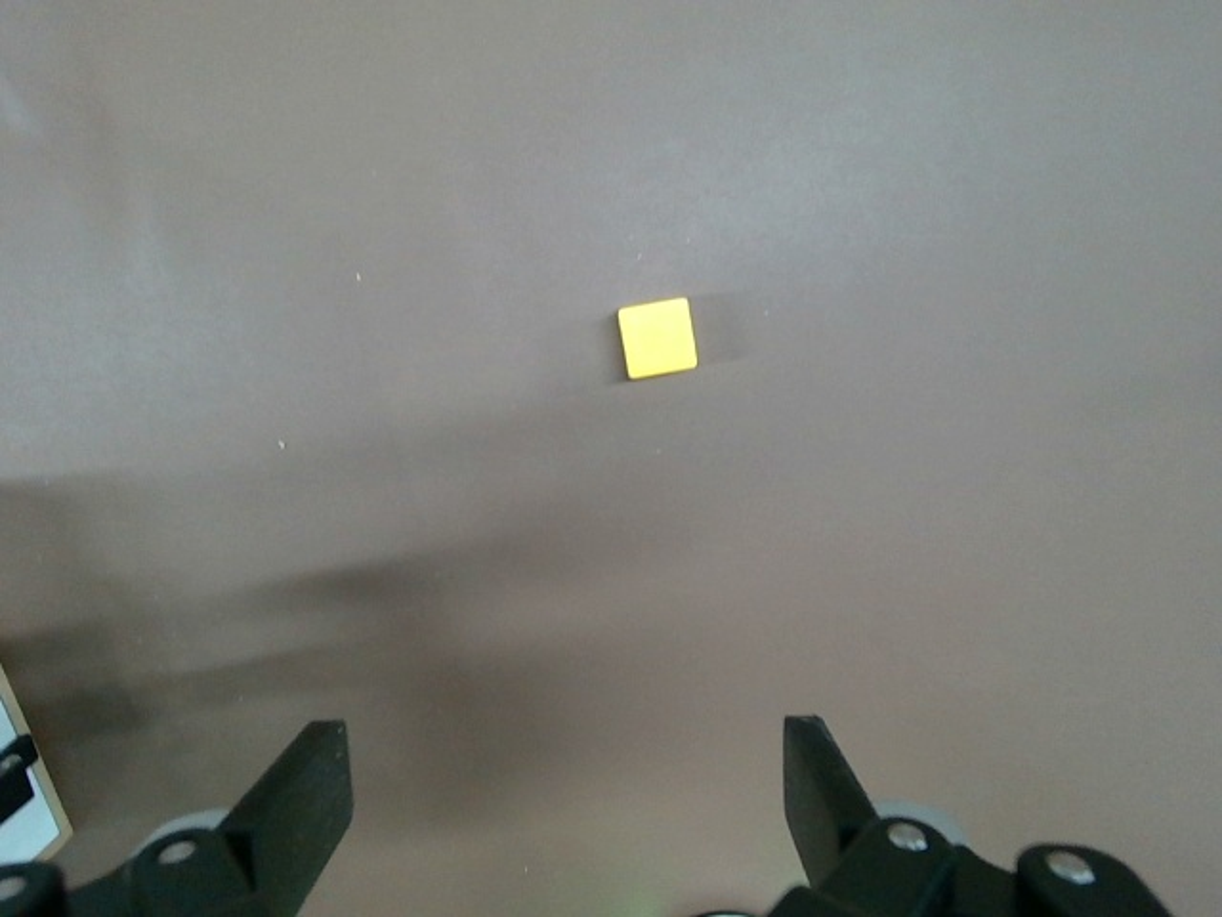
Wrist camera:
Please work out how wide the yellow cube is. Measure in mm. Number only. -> 49
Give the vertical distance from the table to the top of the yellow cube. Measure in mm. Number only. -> 42
